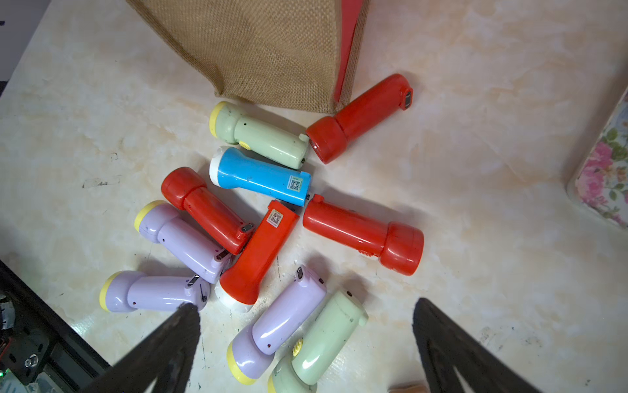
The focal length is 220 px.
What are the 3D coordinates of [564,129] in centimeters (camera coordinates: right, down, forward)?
(27.6, -5.9, 23.4)

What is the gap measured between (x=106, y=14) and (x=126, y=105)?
0.552 feet

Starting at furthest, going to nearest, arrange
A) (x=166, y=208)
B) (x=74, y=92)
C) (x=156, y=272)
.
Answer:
(x=74, y=92), (x=156, y=272), (x=166, y=208)

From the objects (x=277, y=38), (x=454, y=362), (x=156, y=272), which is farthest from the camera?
(x=156, y=272)

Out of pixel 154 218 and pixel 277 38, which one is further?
pixel 154 218

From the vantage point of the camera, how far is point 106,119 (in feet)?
1.138

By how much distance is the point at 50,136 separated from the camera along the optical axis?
14.35 inches

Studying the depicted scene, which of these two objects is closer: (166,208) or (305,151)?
(305,151)

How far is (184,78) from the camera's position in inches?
12.94

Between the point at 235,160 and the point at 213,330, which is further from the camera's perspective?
the point at 213,330

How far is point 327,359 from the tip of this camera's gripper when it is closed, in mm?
166

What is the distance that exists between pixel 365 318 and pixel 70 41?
2.014 ft

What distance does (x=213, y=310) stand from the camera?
0.924 feet

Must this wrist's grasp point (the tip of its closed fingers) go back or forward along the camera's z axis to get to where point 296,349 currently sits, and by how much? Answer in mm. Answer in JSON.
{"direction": "forward", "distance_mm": 136}

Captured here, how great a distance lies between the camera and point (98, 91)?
0.357 metres

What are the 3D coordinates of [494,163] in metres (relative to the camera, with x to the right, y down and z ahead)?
(0.208, -0.026, 0.242)

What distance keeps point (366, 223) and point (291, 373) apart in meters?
0.160

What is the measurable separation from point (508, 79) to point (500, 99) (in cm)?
2.4

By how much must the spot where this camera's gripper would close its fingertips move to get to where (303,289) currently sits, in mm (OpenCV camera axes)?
(-4, 48, 136)

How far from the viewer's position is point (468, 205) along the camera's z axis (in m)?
0.242

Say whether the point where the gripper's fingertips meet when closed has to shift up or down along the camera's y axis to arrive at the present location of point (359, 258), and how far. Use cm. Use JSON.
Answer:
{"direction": "down", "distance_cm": 2.4}

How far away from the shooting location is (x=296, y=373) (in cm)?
22.1

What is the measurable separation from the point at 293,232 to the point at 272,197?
0.049 meters

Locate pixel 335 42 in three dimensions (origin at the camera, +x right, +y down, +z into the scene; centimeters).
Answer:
(2.3, -10.8, 17.3)

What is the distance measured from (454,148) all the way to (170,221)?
34.4cm

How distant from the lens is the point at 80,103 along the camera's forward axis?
0.360 metres

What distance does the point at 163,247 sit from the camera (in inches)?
11.99
